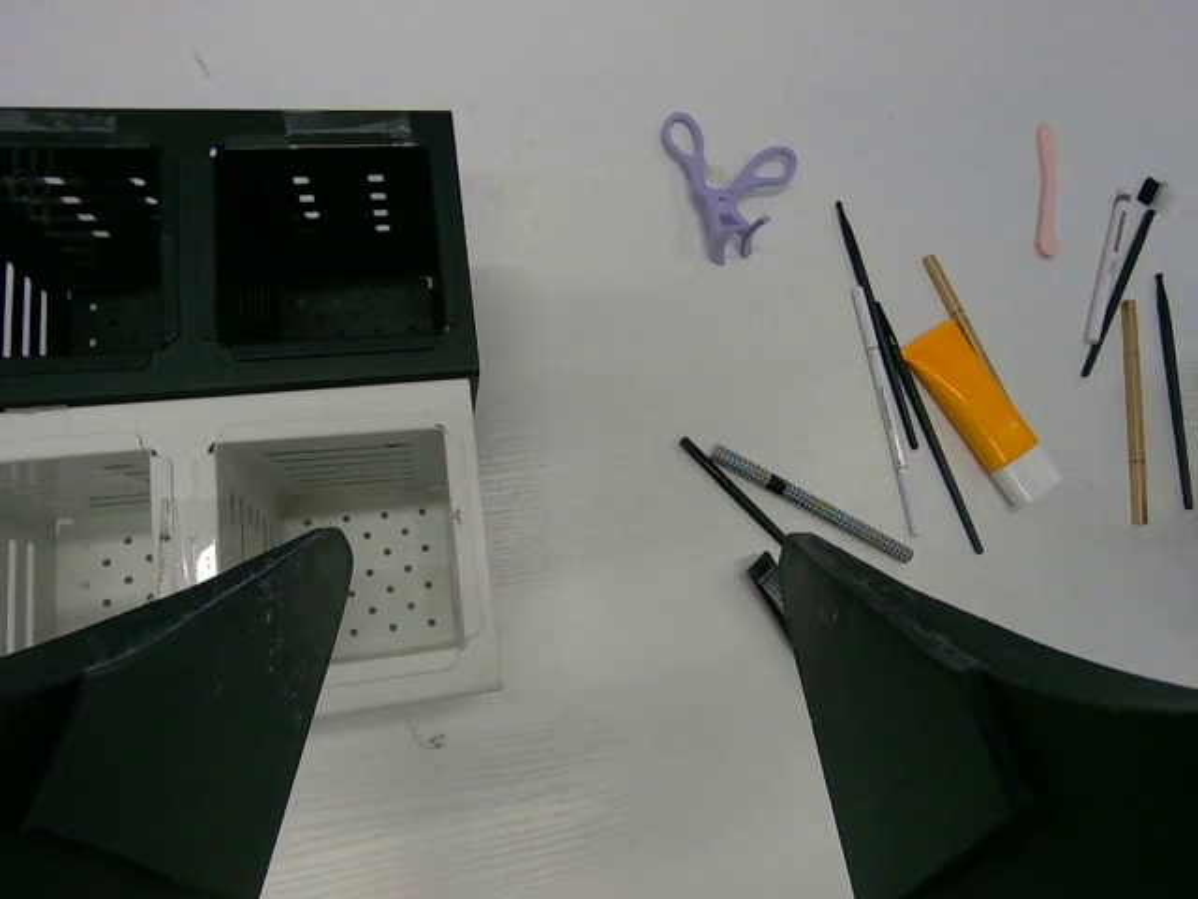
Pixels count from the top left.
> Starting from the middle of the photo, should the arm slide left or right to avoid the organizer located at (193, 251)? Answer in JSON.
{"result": "right"}
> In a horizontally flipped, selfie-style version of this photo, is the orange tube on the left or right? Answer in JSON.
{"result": "left"}
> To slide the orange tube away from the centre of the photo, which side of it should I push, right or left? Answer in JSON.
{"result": "left"}
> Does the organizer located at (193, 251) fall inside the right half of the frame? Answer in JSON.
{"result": "no"}
